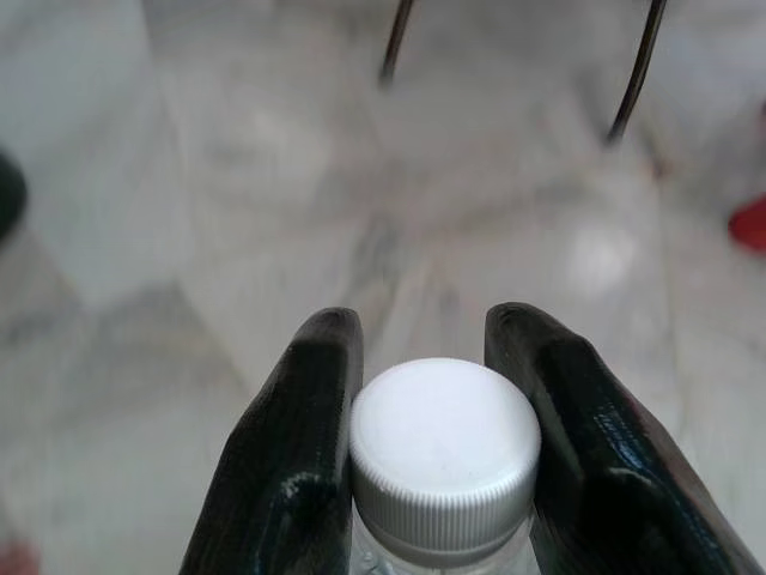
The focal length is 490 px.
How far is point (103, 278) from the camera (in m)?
0.791
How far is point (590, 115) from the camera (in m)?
0.895
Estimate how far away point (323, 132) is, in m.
0.843
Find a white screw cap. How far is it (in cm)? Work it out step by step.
Location: (443, 449)
Endpoints: (352, 457), (536, 472)
Span in the image = sqrt((536 - 352)**2 + (472 - 457)**2) = 185 px
Real span ~ 2.5 cm
Distance = focal length * real span / span in the image = 490 * 2.5 / 185 = 6.6 cm
